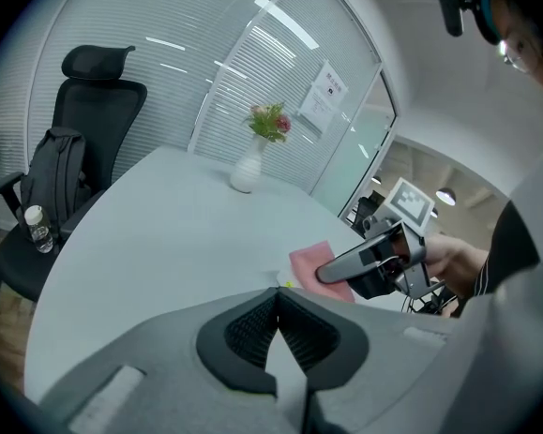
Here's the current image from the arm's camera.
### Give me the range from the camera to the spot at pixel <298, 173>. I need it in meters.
1.217 m

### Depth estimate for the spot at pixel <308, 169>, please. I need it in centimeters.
124.0 cm

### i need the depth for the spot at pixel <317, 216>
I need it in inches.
27.0 in

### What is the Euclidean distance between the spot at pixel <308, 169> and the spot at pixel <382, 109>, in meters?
1.641 m

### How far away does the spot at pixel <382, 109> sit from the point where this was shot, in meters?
1.374 m

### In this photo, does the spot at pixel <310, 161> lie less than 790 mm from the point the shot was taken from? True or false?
False

